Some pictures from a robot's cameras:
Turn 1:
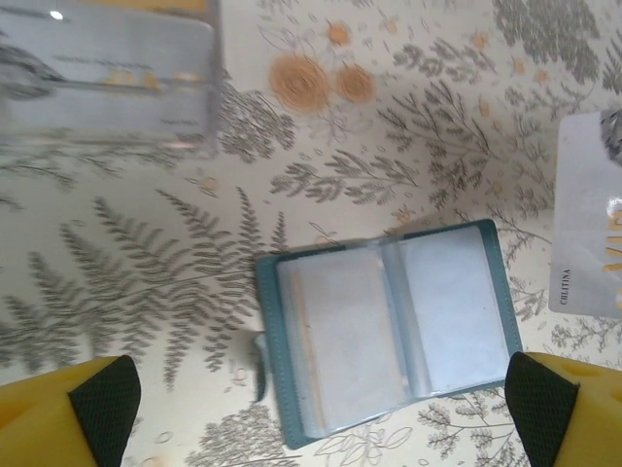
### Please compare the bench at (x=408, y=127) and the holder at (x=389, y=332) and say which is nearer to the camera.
the holder

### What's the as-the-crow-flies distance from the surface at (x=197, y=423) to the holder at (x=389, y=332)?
11.4 cm

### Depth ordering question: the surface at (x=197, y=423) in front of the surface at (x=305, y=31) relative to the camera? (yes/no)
yes

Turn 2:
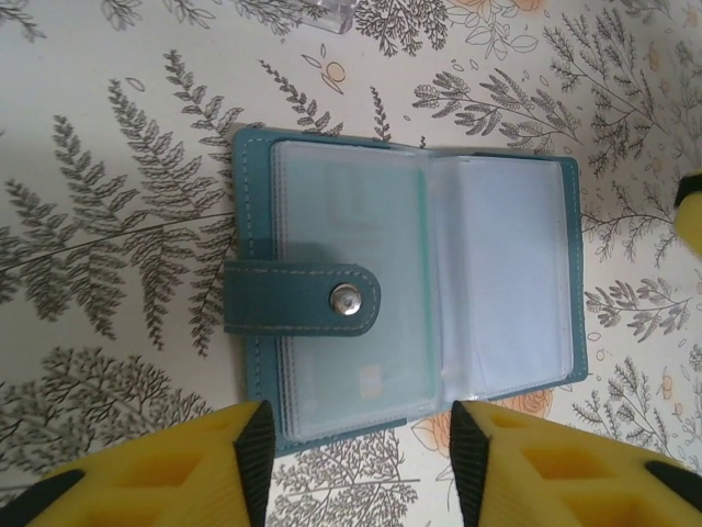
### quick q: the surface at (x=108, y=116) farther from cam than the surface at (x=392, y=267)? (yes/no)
no

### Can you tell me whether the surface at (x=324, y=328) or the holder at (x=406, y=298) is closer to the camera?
the surface at (x=324, y=328)

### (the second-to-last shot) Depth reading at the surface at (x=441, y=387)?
22.7 cm

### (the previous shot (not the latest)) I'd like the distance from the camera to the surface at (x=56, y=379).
7.7 cm

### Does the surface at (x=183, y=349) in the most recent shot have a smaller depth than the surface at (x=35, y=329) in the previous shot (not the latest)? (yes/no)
yes

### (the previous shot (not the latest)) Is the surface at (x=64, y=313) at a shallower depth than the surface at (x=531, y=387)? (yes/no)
no

